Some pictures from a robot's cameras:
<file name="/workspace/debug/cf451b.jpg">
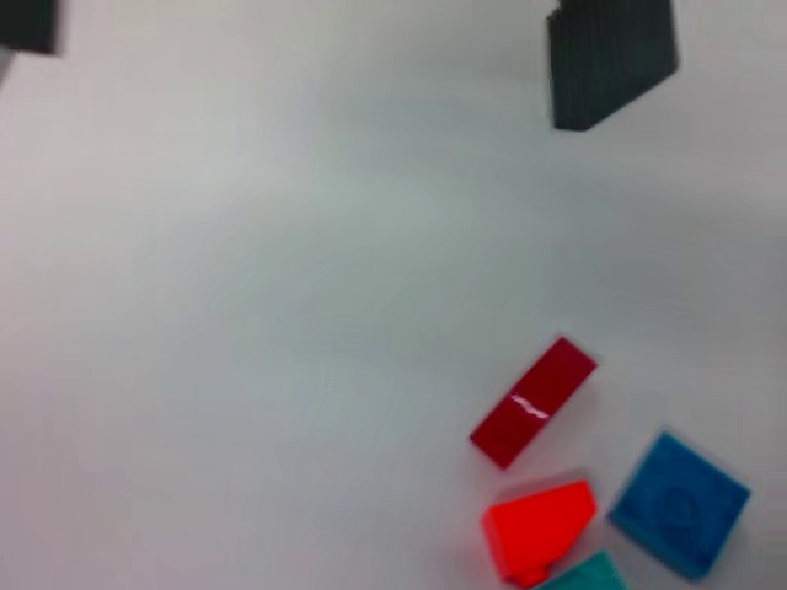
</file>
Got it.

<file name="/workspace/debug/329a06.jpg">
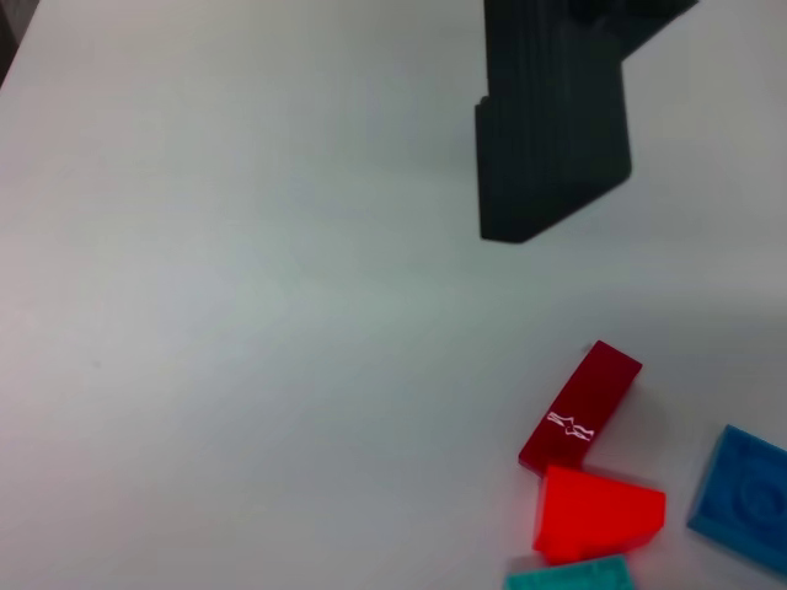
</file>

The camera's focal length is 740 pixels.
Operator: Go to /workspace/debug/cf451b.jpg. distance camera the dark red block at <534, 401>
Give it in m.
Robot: approx. 0.239 metres
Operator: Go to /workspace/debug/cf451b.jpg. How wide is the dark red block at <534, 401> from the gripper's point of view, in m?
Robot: approx. 0.015 metres
